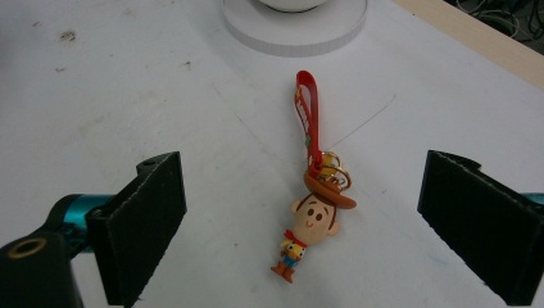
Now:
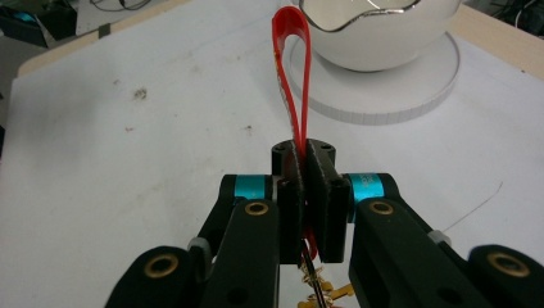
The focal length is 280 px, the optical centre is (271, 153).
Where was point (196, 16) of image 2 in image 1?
out of view
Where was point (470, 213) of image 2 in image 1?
[372, 118]
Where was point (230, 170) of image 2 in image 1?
[173, 99]
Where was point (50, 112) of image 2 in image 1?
out of view
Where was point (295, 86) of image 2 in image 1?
[230, 26]
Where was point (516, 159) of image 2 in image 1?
[405, 78]
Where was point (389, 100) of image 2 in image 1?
[311, 34]
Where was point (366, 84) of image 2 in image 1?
[292, 21]
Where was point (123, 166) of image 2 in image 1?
[59, 104]
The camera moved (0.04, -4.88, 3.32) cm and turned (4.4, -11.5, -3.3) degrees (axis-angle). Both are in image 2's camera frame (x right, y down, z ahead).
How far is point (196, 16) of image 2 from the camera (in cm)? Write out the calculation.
Match in image 1: out of view, so can't triangulate
Depth ≈ 42.2 cm
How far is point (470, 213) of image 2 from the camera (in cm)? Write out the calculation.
Match in image 1: (372, 118)
Lens distortion: small
Corrected for the turn = (372, 118) rotated by (-4.4, 11.5, 3.3) degrees = (442, 145)
Shift in y = 145 − 213 = -68 px
Pixels from centre = 145 − 153 = -8 px
Depth = (focal length × move down − pixels from centre × move ahead) / shift = (280 × (-4.88) − (-8) × 3.32) / (-68) = (-1366.4 − (-26.56)) / (-68) = -1339.84 / (-68) = 19.7 cm
